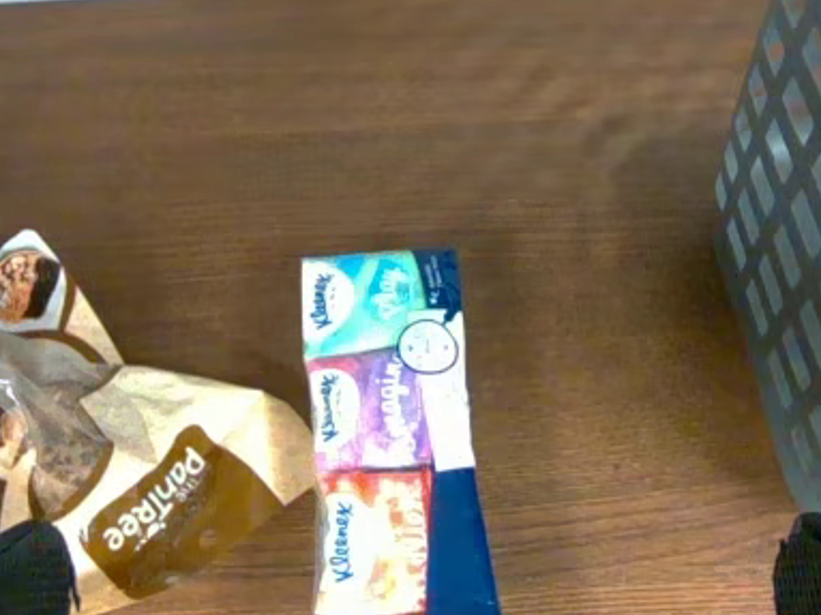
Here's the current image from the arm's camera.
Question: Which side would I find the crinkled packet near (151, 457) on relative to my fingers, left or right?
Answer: Left.

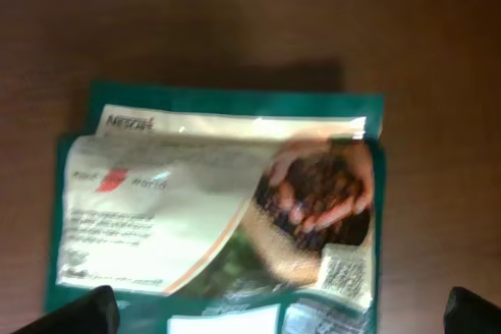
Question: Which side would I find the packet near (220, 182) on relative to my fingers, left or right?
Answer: Left.

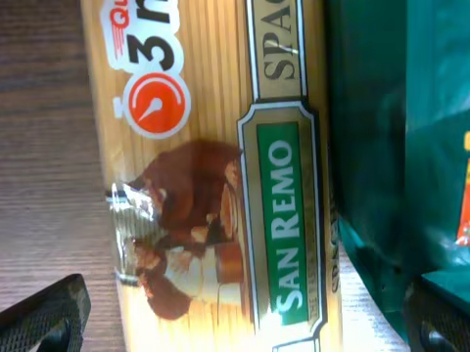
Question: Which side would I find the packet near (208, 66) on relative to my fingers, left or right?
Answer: Left.

